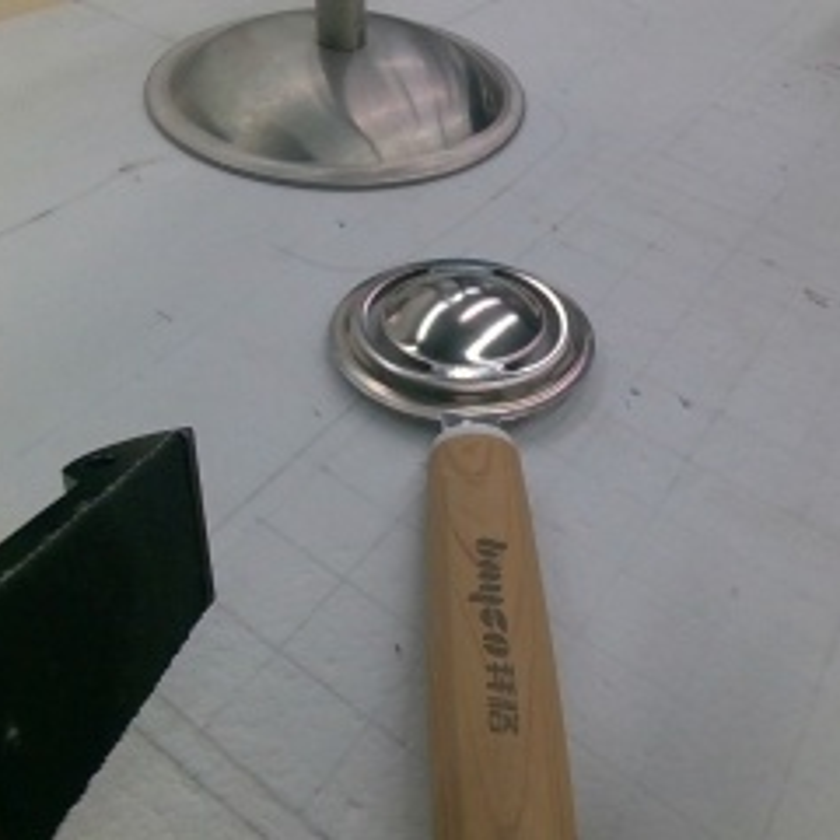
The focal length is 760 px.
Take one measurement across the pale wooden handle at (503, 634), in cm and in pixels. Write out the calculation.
Physical span ≈ 2.1 cm
Edge pixels: (432, 638), (547, 632)
Span in pixels = sqrt((547 - 432)^2 + (638 - 632)^2) = 115 px
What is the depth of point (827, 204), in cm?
28.9
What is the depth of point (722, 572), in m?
0.174
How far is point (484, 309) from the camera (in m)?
0.216
